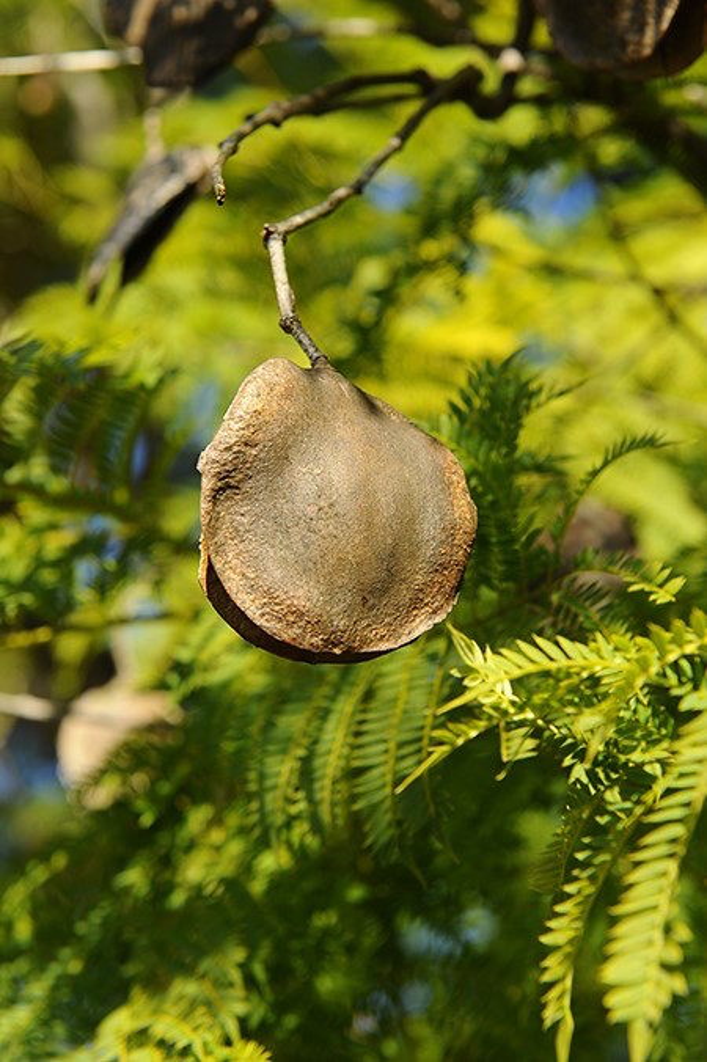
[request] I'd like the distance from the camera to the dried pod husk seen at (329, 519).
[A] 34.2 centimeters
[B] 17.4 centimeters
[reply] A
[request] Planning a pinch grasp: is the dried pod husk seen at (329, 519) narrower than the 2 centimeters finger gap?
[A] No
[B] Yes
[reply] A
